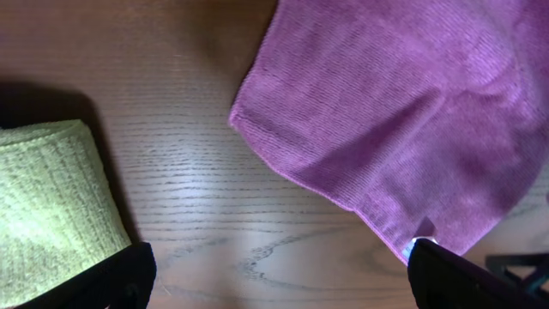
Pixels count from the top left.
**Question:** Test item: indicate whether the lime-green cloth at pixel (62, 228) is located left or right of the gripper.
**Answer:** Left

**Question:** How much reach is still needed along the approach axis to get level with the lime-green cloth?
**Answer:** Roughly 6.4 cm

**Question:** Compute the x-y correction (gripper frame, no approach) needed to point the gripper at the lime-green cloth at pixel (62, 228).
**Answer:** Left by 13.4 cm, down by 4.6 cm

